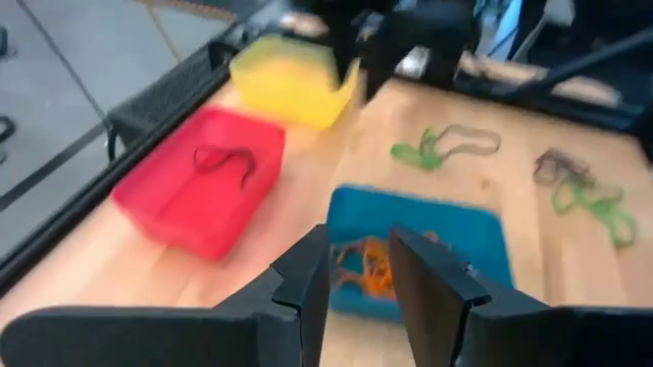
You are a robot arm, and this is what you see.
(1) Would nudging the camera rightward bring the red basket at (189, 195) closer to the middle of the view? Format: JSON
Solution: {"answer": "no"}
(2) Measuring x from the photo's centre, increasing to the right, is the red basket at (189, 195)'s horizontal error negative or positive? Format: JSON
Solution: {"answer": "negative"}
